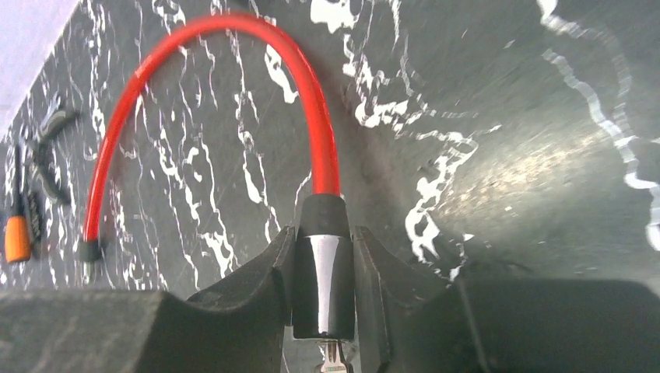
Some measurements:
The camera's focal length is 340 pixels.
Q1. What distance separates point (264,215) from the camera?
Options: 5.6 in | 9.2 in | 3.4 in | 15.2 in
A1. 9.2 in

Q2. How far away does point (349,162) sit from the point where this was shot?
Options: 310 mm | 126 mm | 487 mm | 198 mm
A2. 198 mm

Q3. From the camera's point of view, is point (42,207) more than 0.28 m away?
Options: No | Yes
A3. Yes

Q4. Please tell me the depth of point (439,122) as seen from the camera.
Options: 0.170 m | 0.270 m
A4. 0.170 m

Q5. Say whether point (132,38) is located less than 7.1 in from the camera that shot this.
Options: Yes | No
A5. No

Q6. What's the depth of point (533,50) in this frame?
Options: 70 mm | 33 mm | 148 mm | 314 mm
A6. 148 mm

